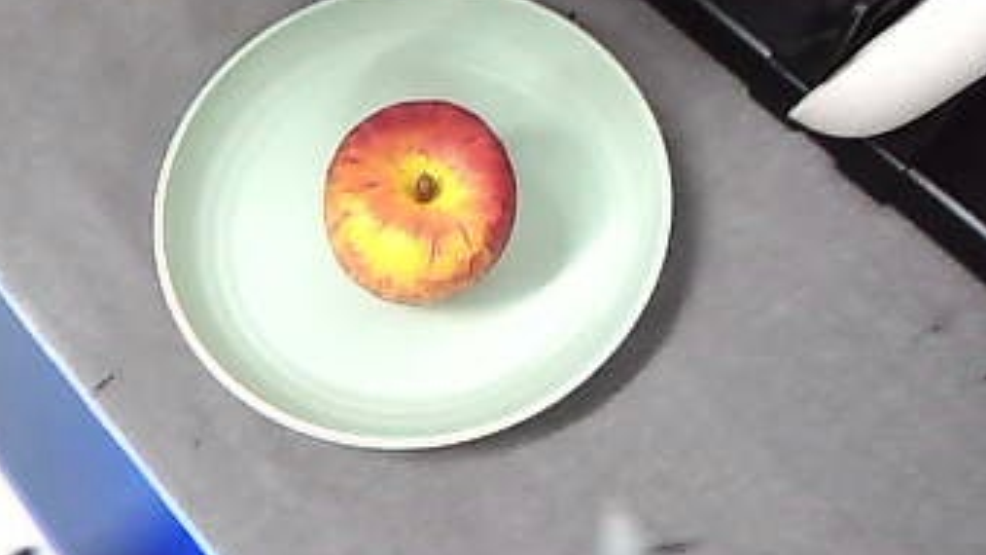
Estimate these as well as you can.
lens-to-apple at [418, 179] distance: 47 centimetres
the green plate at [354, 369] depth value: 50 centimetres
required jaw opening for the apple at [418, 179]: 7 centimetres
